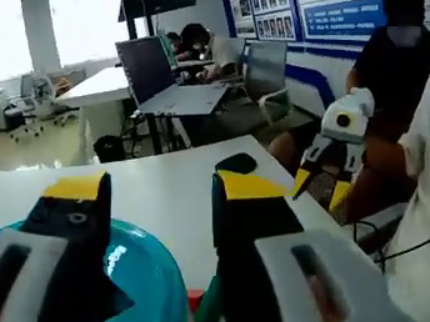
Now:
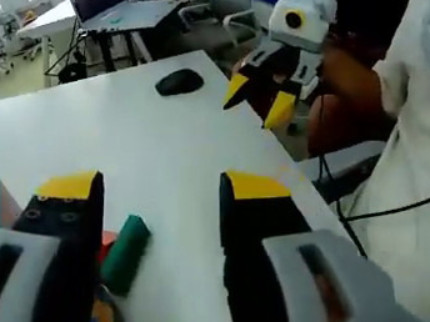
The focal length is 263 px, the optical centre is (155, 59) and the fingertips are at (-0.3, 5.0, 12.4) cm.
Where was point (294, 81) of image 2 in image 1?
[346, 171]
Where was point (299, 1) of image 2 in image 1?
[348, 105]
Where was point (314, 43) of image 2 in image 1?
[358, 136]
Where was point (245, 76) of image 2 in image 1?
[307, 171]
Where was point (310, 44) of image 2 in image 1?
[355, 137]
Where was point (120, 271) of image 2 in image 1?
[209, 320]
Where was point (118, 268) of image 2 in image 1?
[208, 318]
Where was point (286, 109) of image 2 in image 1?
[343, 195]
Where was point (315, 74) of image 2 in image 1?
[361, 162]
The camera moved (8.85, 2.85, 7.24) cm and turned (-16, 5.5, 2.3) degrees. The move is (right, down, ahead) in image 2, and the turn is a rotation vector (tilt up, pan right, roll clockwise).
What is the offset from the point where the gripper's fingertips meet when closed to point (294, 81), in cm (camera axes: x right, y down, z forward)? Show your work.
Match in image 1: (346, 171)
Lens distortion: too large to triangulate
Depth ≈ 27.4 cm
Right of the camera ≈ 16.1 cm
Down from the camera ≈ 2.6 cm
Offset = (right, down, depth) - fingertips = (16.1, 2.6, 27.4) - (-0.3, 5.0, 12.4) = (16.4, -2.4, 15.0) cm
Would the fingertips close on that exact spot? no
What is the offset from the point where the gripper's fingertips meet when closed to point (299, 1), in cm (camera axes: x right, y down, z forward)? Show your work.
Match in image 1: (348, 105)
Lens distortion: too large to triangulate
Depth ≈ 28.4 cm
Right of the camera ≈ 17.7 cm
Down from the camera ≈ -7.1 cm
Offset = (right, down, depth) - fingertips = (17.7, -7.1, 28.4) - (-0.3, 5.0, 12.4) = (18.0, -12.1, 16.0) cm
Would the fingertips close on that exact spot? no
